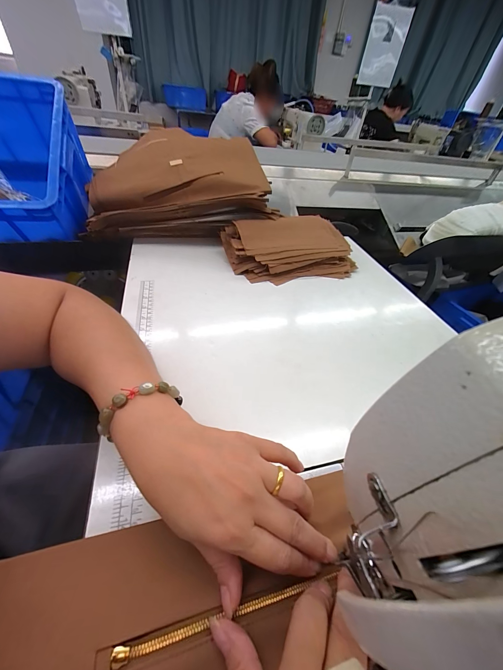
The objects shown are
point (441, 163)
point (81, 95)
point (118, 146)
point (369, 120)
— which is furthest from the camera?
point (369, 120)

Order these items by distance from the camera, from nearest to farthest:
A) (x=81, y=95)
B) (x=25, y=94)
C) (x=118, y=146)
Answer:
1. (x=25, y=94)
2. (x=118, y=146)
3. (x=81, y=95)

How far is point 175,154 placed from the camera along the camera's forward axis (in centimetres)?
55.9

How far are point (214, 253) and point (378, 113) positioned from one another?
223.8 cm

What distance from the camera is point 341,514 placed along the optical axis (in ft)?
0.733

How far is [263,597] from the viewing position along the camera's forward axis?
0.183 meters

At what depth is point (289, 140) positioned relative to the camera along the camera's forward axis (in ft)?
5.737

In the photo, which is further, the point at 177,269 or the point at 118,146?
the point at 118,146

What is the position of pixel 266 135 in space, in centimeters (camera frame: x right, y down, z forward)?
(9.9, -127.8, 162.3)

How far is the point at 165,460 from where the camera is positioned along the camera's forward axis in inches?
7.20

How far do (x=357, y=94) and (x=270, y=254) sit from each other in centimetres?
171.6

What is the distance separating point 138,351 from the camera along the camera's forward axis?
0.263 metres

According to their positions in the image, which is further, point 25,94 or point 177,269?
point 25,94

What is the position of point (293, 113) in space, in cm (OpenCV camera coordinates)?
(26.7, -140.9, 160.8)

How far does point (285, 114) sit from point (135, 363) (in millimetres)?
2113

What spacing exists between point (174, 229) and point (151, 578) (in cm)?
54.6

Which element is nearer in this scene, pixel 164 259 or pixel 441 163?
pixel 164 259

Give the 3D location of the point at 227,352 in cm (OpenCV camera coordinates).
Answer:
(-5.1, 3.6, 53.9)

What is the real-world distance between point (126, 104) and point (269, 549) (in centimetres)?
188.4

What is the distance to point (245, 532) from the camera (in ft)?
0.549

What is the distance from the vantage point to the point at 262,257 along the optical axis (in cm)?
48.2

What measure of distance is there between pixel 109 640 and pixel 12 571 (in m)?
0.086

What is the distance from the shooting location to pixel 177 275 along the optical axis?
48.0 cm
